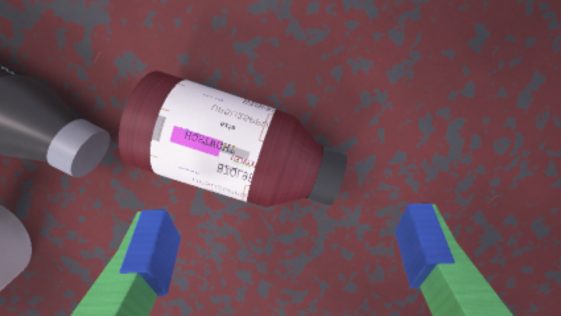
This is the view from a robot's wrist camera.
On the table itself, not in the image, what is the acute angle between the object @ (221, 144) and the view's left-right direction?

17°

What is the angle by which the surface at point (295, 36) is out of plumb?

90°

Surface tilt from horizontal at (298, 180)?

32°

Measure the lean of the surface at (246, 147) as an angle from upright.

71°

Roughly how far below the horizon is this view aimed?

75°

